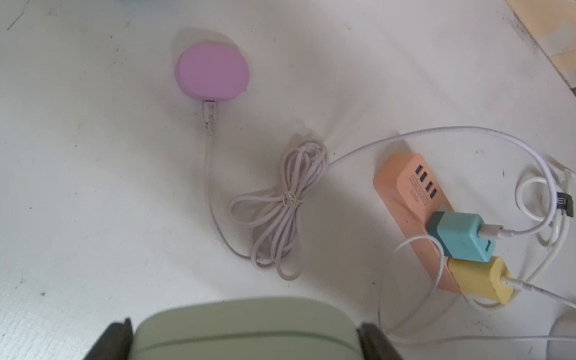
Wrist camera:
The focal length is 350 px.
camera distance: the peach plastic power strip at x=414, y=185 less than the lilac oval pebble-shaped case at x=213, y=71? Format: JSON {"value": false}
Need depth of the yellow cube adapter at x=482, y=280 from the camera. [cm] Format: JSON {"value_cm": 37.9}
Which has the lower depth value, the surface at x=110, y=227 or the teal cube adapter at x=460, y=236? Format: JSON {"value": "surface at x=110, y=227"}
